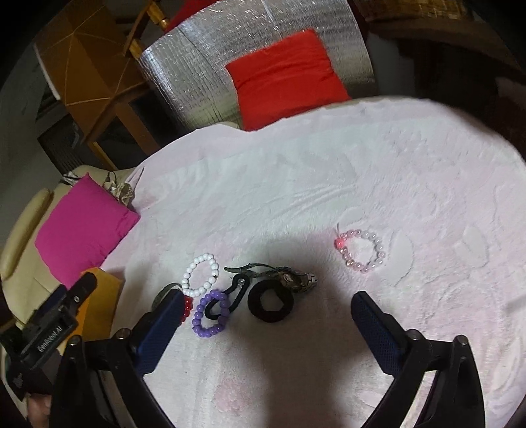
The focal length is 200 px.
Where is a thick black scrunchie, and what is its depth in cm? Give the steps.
Location: (283, 293)
Edge pixels: (256, 317), (283, 285)
Apparent span = sqrt((283 - 256)**2 + (317 - 285)**2) = 42 px
Actual span ~ 4.1 cm
Distance from the camera = focal length * actual span / apparent span = 200 * 4.1 / 42 = 19.5 cm
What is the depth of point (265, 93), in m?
0.610
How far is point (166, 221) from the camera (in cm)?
41.6
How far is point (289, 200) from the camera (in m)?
0.271
